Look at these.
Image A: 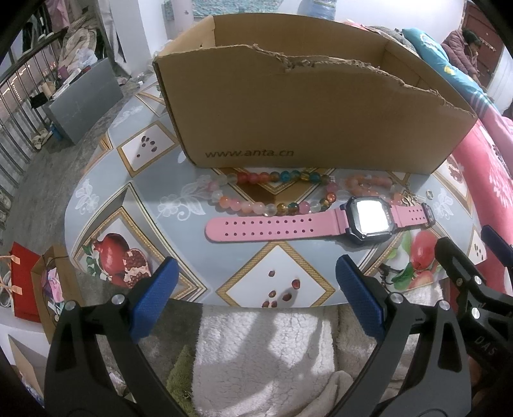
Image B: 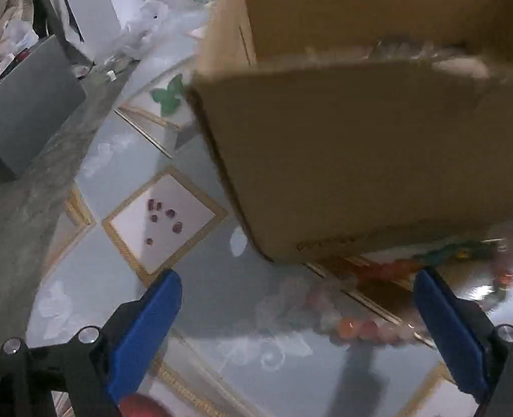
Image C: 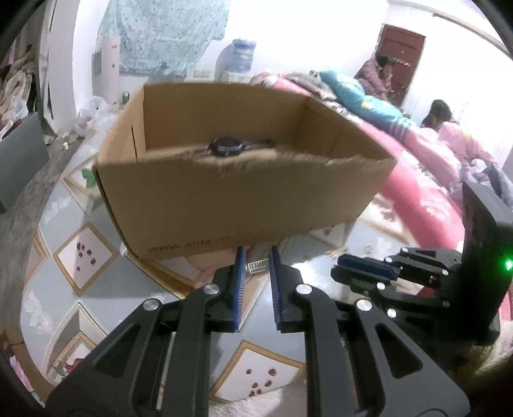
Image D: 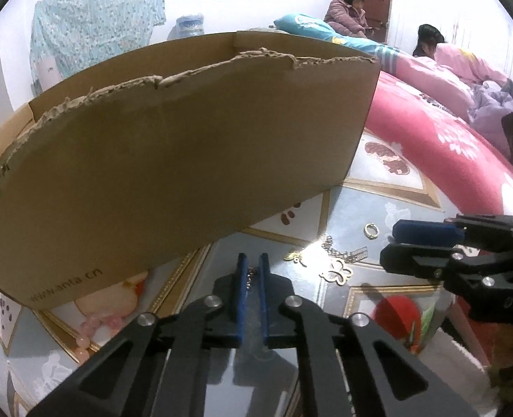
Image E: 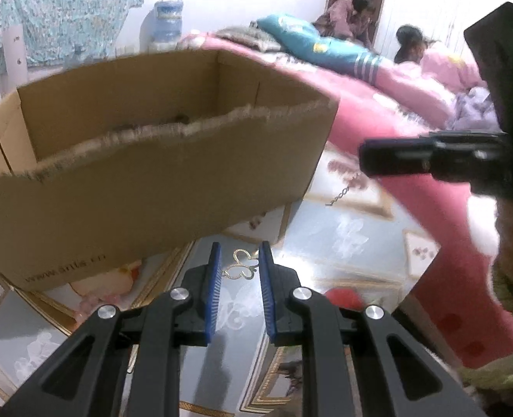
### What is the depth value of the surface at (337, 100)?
about 18 cm

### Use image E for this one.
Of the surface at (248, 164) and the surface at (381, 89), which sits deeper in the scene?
the surface at (381, 89)

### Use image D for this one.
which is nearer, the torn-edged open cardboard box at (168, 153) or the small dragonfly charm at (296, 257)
the torn-edged open cardboard box

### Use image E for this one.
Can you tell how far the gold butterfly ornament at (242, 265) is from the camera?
about 19 cm

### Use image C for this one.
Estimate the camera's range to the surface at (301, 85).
about 79 cm

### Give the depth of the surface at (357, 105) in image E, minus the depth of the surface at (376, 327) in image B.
28 cm

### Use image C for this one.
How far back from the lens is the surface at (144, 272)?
about 16 cm

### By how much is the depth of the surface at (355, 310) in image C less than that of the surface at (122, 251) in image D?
4 cm

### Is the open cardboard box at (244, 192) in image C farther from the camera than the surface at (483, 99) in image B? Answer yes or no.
yes

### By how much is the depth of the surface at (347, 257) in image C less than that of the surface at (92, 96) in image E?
7 cm

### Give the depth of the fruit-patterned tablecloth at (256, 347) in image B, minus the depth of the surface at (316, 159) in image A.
-3 cm

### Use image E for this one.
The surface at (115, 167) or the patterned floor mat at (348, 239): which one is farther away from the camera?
the patterned floor mat at (348, 239)

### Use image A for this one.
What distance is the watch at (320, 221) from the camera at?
about 15 cm

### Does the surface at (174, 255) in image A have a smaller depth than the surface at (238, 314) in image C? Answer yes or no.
no

